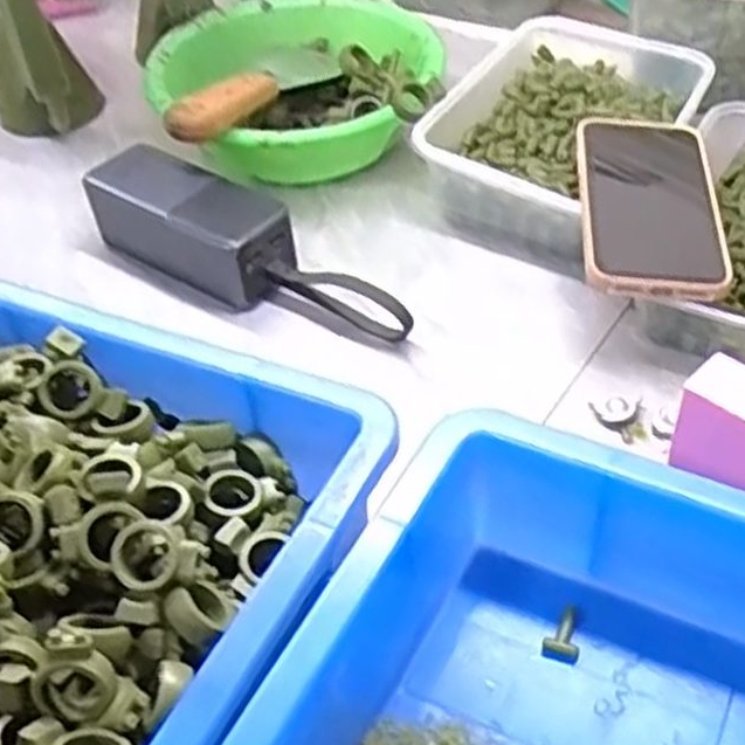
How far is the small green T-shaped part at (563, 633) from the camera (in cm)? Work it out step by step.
Endpoints: (569, 606), (569, 666)
Real span ≈ 2.6 cm
Apparent span = 666 − 606 = 60 px
Focal length ≈ 940 px
Depth = focal length × real span / apparent span = 940 × 2.6 / 60 = 40.7 cm
